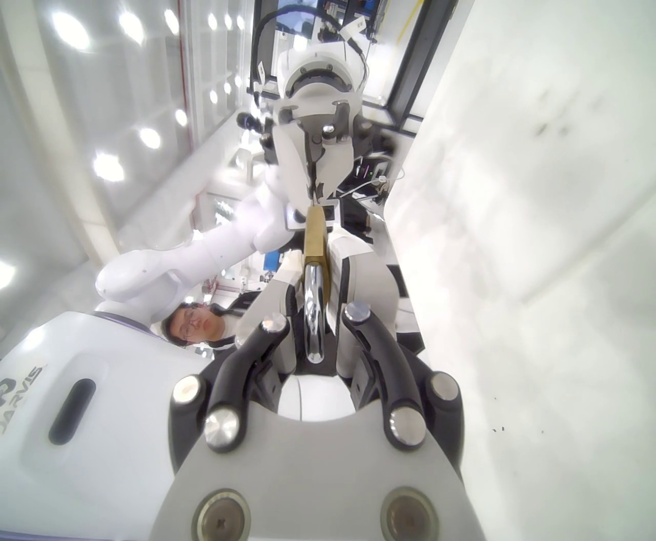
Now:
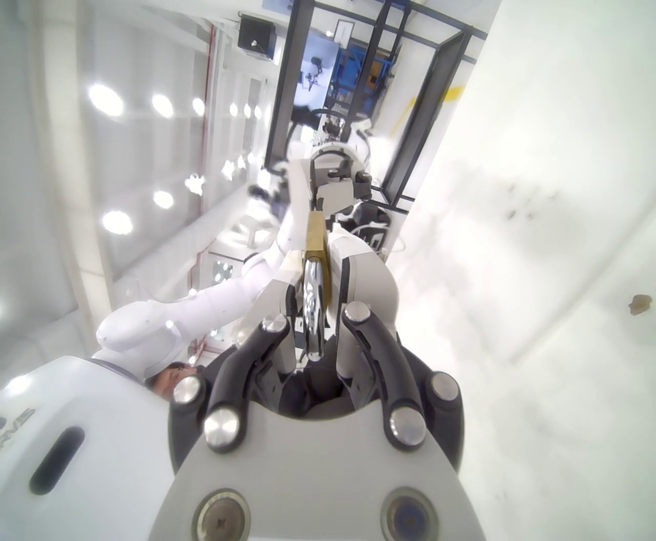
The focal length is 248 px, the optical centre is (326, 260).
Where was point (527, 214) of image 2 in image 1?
[561, 128]
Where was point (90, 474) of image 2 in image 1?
[107, 420]
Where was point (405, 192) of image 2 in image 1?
[413, 110]
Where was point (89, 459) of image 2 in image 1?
[104, 407]
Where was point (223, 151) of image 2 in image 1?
[206, 75]
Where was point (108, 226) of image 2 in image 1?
[100, 173]
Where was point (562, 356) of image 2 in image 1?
[582, 300]
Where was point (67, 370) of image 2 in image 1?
[70, 326]
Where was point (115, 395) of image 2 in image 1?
[121, 345]
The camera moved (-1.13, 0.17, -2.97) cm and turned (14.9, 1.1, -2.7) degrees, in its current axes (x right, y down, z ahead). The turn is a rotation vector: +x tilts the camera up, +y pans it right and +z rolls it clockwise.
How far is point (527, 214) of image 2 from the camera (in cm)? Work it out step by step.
Match in image 1: (561, 128)
Lens distortion: too large to triangulate
Depth by eye ≈ 24.1 cm
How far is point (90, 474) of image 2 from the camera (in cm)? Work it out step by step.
Match in image 1: (107, 420)
Lens distortion: too large to triangulate
Depth by eye ≈ 22.6 cm
